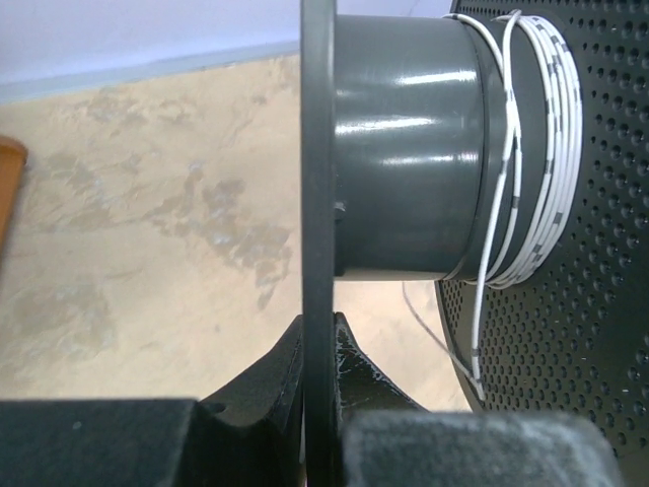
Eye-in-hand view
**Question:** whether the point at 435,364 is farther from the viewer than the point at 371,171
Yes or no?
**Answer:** Yes

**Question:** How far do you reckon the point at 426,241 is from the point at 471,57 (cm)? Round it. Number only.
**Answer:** 5

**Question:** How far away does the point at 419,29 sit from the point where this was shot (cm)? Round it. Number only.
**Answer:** 12

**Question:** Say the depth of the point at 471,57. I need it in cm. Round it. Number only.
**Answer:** 11

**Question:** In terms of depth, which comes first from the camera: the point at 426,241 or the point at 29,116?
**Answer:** point at 426,241

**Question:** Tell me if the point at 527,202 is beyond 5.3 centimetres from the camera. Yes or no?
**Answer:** Yes

